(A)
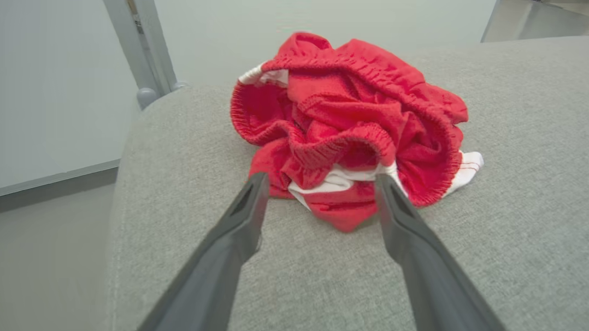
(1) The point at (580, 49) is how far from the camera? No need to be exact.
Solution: 40 cm
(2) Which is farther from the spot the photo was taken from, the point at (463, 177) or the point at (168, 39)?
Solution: the point at (168, 39)
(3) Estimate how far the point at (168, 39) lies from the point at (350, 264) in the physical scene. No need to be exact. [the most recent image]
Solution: 57 cm
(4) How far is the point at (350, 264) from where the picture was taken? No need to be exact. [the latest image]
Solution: 15 cm
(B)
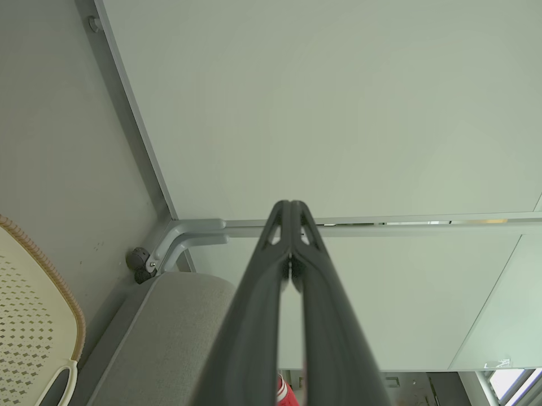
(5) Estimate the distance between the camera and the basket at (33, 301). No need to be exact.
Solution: 43 cm
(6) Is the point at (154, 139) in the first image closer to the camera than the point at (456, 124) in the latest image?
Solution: yes
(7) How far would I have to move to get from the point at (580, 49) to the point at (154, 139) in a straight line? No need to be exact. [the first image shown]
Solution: 66 cm
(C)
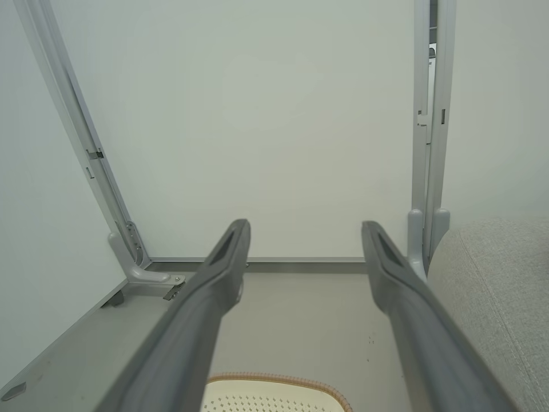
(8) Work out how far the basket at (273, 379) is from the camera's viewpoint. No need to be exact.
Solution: 48 cm
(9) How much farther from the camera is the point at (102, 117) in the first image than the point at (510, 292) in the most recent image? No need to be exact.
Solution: 27 cm
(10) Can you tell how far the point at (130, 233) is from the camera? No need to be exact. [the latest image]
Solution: 105 cm
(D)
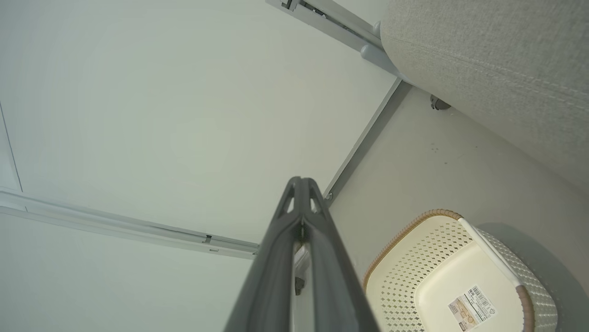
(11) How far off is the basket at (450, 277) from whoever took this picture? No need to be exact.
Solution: 47 cm
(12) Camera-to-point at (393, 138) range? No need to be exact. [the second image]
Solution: 71 cm
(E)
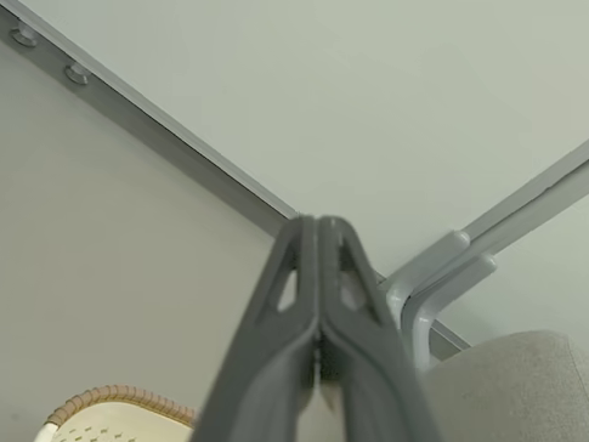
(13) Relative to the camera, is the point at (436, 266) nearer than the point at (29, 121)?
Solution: no
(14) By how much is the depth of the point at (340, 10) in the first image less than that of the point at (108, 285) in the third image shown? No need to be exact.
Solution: 30 cm
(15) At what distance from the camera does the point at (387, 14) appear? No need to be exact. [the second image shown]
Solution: 55 cm
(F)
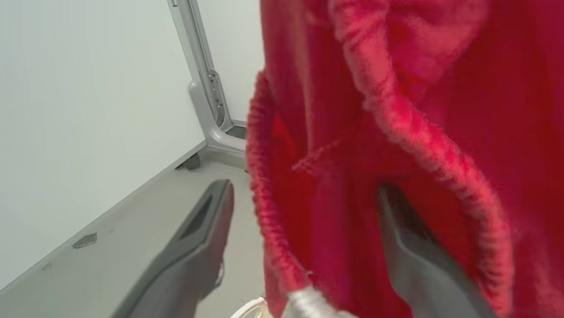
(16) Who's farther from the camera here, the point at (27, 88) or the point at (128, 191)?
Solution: the point at (128, 191)
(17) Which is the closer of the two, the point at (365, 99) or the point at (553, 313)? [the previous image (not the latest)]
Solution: the point at (365, 99)
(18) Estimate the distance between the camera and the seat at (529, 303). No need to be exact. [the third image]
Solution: 29 cm
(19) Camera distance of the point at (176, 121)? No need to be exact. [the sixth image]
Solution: 93 cm
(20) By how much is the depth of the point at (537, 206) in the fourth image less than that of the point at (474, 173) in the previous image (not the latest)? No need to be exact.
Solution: 49 cm
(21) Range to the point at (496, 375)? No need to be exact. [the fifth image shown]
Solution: 71 cm
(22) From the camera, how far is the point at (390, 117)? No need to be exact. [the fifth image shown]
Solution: 82 cm
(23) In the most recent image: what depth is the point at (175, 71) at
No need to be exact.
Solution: 90 cm
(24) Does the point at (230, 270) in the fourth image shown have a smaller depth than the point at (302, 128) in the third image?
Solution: no
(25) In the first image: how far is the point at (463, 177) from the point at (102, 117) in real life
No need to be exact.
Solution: 67 cm
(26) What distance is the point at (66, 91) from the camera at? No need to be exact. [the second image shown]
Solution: 60 cm
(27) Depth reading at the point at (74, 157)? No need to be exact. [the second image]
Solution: 62 cm
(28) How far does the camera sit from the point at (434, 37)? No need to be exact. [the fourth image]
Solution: 27 cm
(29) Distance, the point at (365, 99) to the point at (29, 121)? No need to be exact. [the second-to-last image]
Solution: 45 cm
